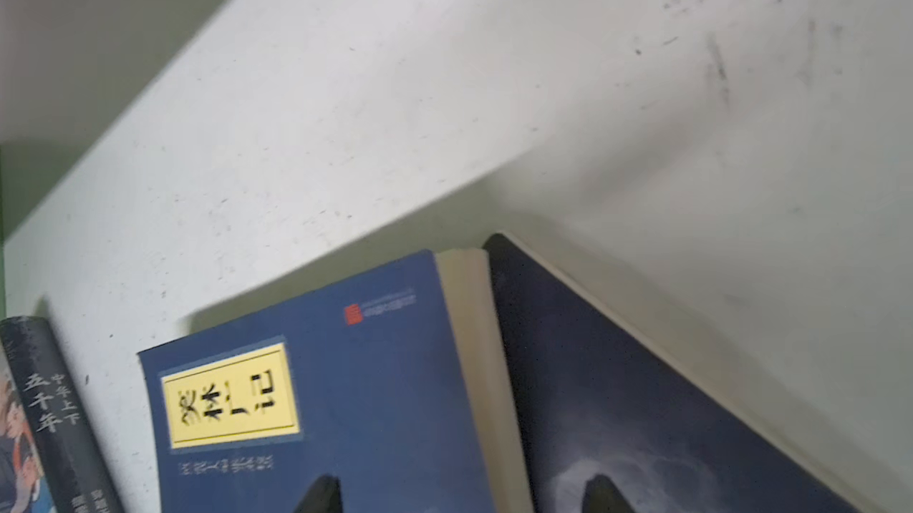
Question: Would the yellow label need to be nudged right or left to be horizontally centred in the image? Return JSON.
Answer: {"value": "right"}

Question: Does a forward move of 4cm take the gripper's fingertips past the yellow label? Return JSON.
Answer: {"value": false}

